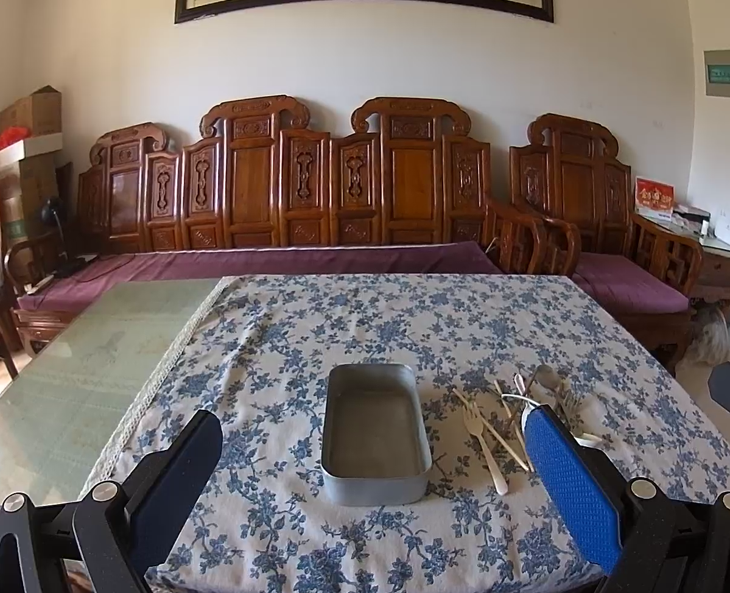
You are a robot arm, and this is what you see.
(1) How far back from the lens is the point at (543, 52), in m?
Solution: 1.356 m, roughly.
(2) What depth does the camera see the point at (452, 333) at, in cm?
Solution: Its depth is about 72.3 cm.
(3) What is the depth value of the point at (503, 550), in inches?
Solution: 12.1 in, roughly.
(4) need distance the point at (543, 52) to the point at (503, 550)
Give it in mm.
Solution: About 1911 mm.
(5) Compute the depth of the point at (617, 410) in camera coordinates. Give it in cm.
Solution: That's 48.7 cm.
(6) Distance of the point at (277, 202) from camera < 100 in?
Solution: yes
